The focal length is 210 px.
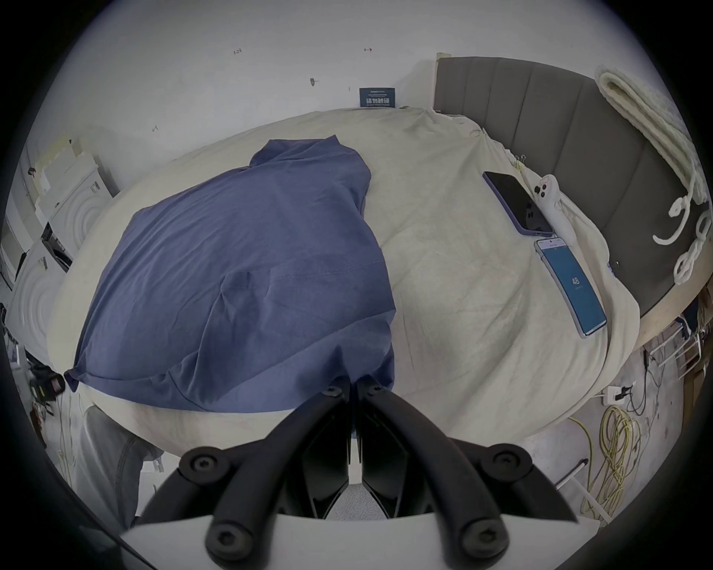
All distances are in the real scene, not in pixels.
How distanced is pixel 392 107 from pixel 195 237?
1.085m

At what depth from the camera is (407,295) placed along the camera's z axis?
202mm

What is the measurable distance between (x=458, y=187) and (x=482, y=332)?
0.244 m

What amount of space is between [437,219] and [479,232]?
60mm

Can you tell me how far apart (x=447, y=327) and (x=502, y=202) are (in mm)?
255

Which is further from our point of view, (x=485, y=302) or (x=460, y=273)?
(x=460, y=273)

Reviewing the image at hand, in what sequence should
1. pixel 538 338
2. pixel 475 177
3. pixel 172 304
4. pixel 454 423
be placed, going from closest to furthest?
pixel 454 423 → pixel 538 338 → pixel 172 304 → pixel 475 177

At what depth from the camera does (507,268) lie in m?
0.211

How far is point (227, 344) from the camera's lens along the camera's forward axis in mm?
176

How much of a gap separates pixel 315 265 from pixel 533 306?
24.5cm

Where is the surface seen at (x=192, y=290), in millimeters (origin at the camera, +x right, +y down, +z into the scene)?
(-211, 7, 217)

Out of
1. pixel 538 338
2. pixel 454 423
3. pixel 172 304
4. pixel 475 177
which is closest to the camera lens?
pixel 454 423

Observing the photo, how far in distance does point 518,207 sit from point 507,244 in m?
0.100

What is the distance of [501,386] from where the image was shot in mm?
142

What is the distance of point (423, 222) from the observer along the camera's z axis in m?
0.256

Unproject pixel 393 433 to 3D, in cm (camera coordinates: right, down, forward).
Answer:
(1.3, 5.2, 6.2)

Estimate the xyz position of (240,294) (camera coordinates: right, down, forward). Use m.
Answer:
(-0.125, 0.010, 0.204)

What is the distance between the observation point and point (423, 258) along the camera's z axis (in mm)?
225

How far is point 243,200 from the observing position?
31.7cm

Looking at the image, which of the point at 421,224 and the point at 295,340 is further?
the point at 421,224

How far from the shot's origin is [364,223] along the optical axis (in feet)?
0.796

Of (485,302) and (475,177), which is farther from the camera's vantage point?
(475,177)

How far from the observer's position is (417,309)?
0.633ft
